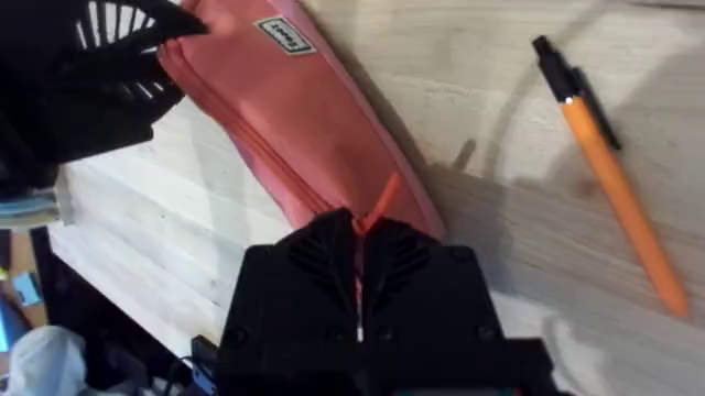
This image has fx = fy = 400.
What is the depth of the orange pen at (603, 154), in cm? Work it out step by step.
True size ≈ 14.7 cm
Edges: (544, 36), (684, 314)
Apparent size = sqrt((684 - 544)^2 + (314 - 36)^2) = 311 px
Depth = focal length * true size / apparent size = 400 * 14.7 / 311 = 18.9 cm
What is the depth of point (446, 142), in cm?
24.0
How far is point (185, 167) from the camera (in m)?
0.410
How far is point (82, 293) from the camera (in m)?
1.189
